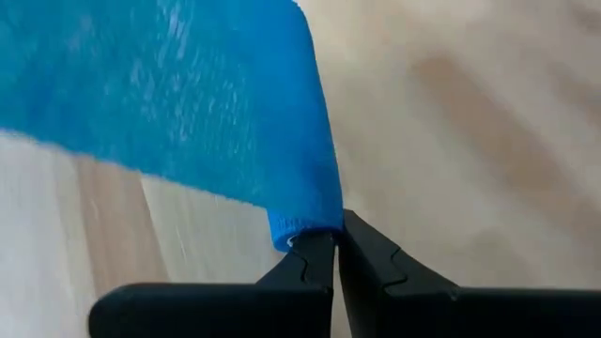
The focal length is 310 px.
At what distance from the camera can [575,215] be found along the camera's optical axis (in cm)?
13.8

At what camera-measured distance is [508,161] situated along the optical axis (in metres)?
0.151

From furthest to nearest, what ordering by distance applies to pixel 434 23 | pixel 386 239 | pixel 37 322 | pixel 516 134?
pixel 434 23 → pixel 516 134 → pixel 37 322 → pixel 386 239

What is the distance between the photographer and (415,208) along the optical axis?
0.143 metres

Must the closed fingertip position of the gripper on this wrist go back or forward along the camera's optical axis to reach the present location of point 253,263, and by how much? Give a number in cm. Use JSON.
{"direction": "forward", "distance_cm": 2.6}

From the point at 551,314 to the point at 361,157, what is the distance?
123mm

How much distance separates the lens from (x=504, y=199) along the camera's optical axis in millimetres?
143

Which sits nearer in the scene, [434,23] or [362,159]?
[362,159]

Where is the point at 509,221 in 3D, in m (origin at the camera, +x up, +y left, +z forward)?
(-0.023, -0.095, 0.139)

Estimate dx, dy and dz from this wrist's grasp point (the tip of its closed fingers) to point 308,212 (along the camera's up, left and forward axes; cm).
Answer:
(0.6, 0.8, -1.1)

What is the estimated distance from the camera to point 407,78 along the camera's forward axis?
0.571 ft

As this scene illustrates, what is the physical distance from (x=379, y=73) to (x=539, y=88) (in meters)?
0.088

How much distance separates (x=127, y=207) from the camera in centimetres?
15.0

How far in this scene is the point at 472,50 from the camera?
0.593 ft

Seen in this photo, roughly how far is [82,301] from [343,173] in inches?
5.18

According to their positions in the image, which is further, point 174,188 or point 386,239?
point 174,188

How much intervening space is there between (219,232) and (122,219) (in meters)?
0.049

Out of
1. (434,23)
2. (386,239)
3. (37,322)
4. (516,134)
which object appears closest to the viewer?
(386,239)

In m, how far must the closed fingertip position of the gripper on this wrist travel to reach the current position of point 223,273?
0.058

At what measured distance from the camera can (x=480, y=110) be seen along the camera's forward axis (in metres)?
0.163

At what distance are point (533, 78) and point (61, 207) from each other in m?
0.262

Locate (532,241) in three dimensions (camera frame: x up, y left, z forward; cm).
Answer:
(-3.1, -10.3, 13.4)

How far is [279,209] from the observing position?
0.332ft

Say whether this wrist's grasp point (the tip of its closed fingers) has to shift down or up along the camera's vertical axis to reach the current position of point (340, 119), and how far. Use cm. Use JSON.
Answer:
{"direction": "up", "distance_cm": 4.7}

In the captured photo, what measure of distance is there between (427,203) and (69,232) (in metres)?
0.172

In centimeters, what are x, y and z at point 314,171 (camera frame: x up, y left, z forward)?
(0.0, -0.4, 10.7)
